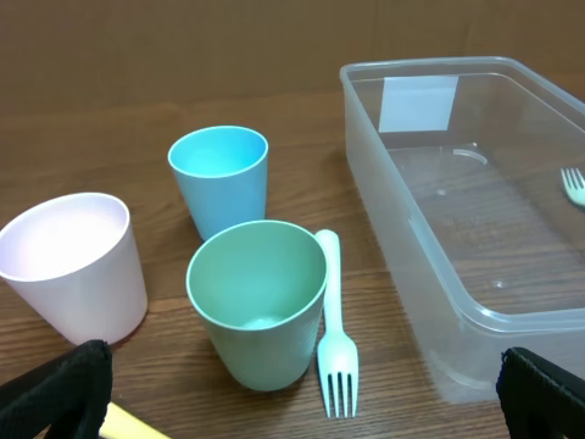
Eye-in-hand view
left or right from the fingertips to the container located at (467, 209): right
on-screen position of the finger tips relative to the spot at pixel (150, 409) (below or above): above
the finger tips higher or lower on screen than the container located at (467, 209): lower
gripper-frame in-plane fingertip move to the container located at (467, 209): right by 15.2cm, then down by 8.5cm
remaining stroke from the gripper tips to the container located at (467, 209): 27.5cm
